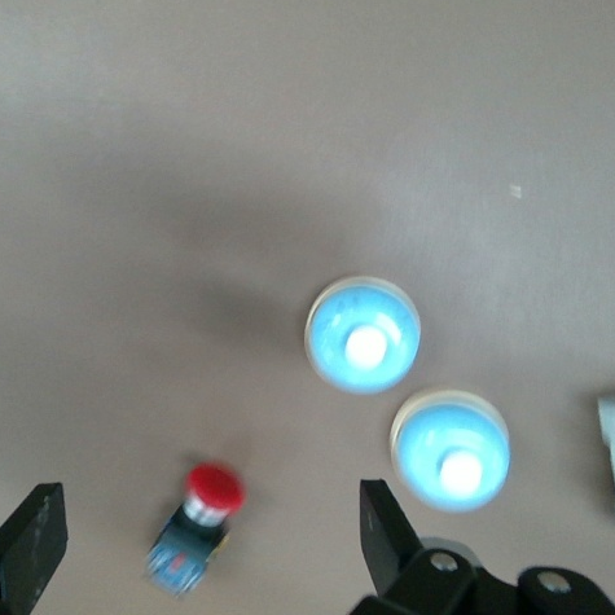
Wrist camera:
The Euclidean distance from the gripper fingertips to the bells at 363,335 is 12.2 centimeters.
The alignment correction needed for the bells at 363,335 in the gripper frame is 7.1 centimeters right and 3.4 centimeters up.
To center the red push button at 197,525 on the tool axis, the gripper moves 1.7 centimeters left and 9.1 centimeters down.
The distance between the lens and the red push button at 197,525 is 30.8 centimeters.
